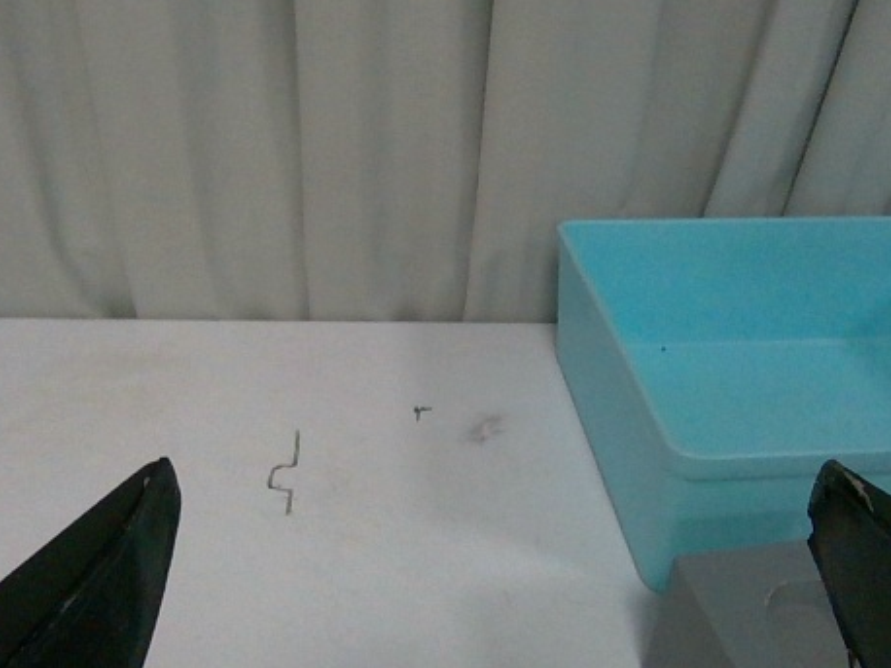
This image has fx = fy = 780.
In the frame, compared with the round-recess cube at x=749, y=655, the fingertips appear higher.
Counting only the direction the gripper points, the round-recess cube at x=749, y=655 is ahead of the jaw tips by 0.098 m.
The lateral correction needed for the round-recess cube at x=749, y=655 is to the right.
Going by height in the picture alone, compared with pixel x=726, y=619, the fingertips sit higher.
